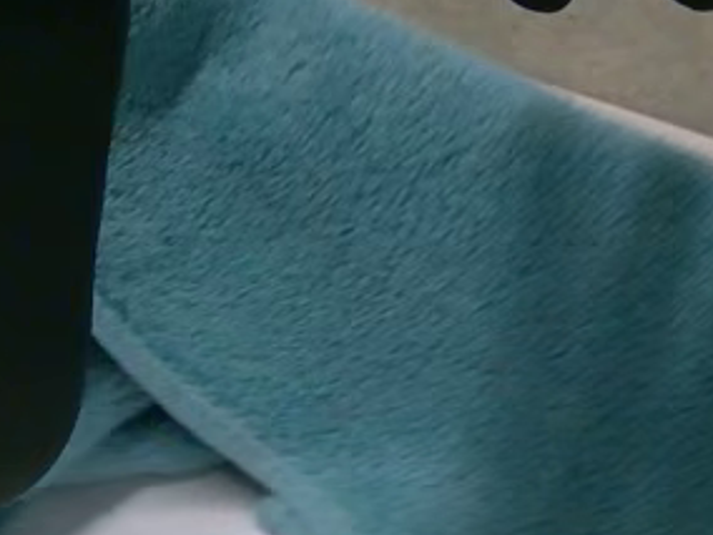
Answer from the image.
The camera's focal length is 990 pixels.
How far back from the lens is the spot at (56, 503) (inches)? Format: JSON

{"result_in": 11.8}

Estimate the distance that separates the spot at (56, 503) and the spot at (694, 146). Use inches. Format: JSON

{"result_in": 19.4}

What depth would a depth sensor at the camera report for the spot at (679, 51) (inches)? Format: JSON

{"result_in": 26.6}

